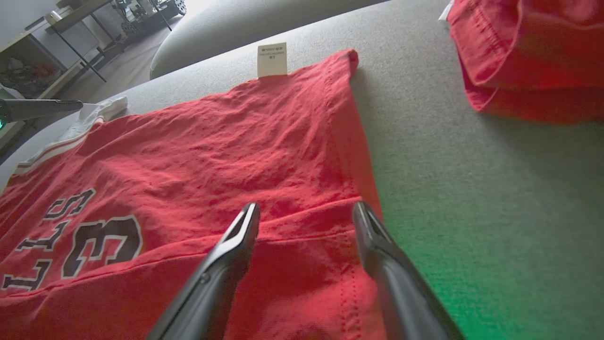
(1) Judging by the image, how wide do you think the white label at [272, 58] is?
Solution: 2.5 cm
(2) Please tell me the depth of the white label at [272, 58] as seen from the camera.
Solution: 20.1 cm
